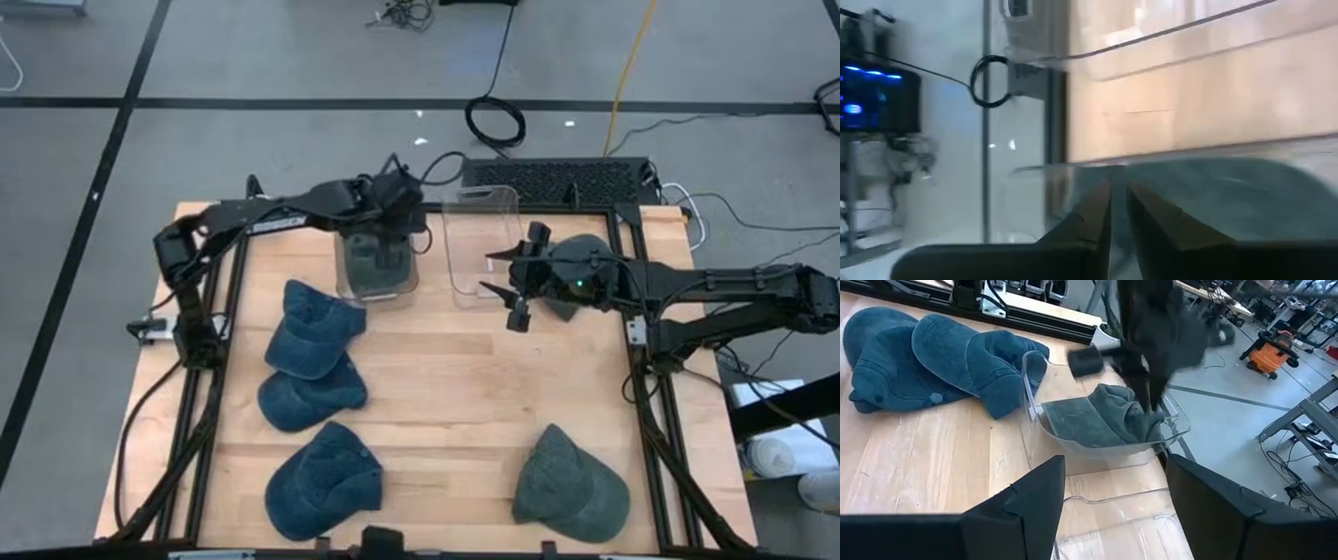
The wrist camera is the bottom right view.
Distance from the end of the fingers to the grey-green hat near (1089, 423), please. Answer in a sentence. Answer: The Euclidean distance from the gripper fingertips to the grey-green hat near (1089, 423) is 25.1 centimetres.
